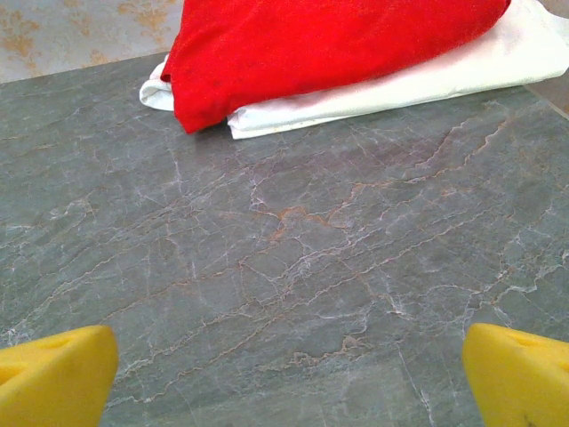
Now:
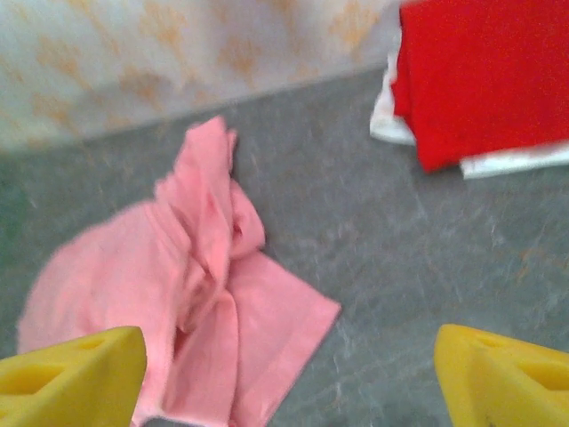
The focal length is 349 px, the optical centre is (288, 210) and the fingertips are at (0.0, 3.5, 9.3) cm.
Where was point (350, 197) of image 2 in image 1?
[97, 170]
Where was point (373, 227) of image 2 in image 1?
[113, 200]
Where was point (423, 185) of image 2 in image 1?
[188, 150]
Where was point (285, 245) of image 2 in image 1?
out of view
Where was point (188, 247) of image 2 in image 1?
out of view
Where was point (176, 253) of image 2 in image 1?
out of view
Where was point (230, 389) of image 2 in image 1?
out of view
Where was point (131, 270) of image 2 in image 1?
out of view
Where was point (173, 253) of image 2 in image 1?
out of view
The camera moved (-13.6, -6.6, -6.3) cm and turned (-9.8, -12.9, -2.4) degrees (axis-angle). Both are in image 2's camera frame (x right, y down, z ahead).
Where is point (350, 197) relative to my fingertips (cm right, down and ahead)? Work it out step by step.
In image 1: (97, 170)
Lens distortion: small
Without the rotation = (97, 170) rotated by (9.8, 12.9, 2.4) degrees = (188, 108)
Shift in x = 188 - 350 = -162 px
Pixels from centre = 188 - 288 = -100 px
Depth = (focal length · move right - pixels from centre · move ahead) / shift = (349 · (-13.6) - (-100) · (-6.3)) / (-162) = (-4746.4 - 630) / (-162) = -5376.4 / (-162) = 33.2 cm
Right of the camera = (x - centre x) · depth / focal length = (350 - 288) · 33.2 / 349 = 5.9 cm
Down from the camera = (y - centre y) · depth / focal length = (197 - 210) · 33.2 / 349 = -1.2 cm
Offset = (right, down, depth) - fingertips = (5.9, -1.2, 33.2) - (0.0, 3.5, 9.3) = (5.9, -4.7, 23.9) cm
Between the fingers? no
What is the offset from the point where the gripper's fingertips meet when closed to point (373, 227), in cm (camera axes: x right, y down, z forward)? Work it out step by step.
In image 1: (113, 200)
Lens distortion: small
Without the rotation = (113, 200) rotated by (9.8, 12.9, 2.4) degrees = (202, 137)
Shift in x = 202 - 373 = -171 px
Pixels from centre = 202 - 288 = -86 px
Depth = (focal length · move right - pixels from centre · move ahead) / shift = (349 · (-13.6) - (-86) · (-6.3)) / (-171) = (-4746.4 - 541.8) / (-171) = -5288.2 / (-171) = 30.9 cm
Right of the camera = (x - centre x) · depth / focal length = (373 - 288) · 30.9 / 349 = 7.5 cm
Down from the camera = (y - centre y) · depth / focal length = (227 - 210) · 30.9 / 349 = 1.5 cm
Offset = (right, down, depth) - fingertips = (7.5, 1.5, 30.9) - (0.0, 3.5, 9.3) = (7.5, -2.0, 21.6) cm
Between the fingers? no
